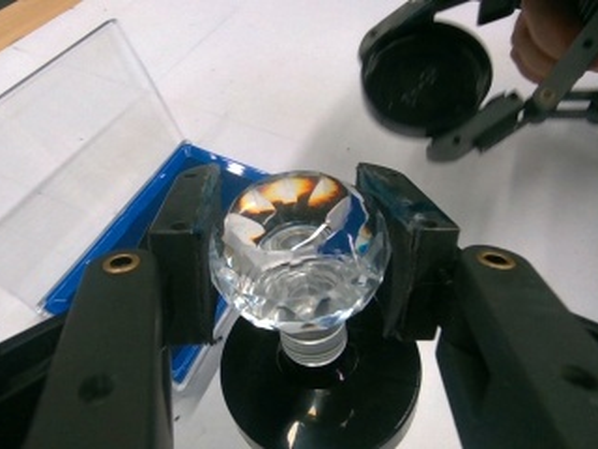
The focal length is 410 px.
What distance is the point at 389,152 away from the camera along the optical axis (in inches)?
11.68

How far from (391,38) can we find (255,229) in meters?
0.136

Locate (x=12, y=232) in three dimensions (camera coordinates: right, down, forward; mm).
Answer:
(-173, 5, 230)

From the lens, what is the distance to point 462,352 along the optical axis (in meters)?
0.077

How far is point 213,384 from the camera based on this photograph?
0.191 metres

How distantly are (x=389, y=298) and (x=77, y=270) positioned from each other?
0.175 metres

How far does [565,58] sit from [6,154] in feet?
0.791

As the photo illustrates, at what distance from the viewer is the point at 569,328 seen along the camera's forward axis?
63 millimetres

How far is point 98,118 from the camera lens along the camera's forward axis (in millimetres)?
217

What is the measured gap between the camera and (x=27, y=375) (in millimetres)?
62

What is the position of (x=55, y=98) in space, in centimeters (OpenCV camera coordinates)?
(-12.1, -6.3, 19.0)

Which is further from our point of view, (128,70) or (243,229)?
(128,70)

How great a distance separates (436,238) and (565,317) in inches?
0.97

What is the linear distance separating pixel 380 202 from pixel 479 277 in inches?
1.24

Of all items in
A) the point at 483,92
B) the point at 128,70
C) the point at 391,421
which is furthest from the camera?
the point at 128,70

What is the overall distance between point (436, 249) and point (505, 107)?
11.3 centimetres

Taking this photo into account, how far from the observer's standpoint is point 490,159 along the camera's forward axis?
0.300 metres

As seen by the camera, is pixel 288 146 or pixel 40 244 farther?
pixel 288 146

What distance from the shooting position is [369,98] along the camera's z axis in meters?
0.175

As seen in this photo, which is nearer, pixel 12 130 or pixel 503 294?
pixel 503 294

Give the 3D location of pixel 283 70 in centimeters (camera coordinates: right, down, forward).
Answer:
(-1.4, -13.2, 34.7)

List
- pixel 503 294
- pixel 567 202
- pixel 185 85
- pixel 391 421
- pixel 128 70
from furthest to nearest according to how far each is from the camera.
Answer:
pixel 185 85, pixel 567 202, pixel 128 70, pixel 391 421, pixel 503 294

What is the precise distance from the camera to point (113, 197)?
25.3cm
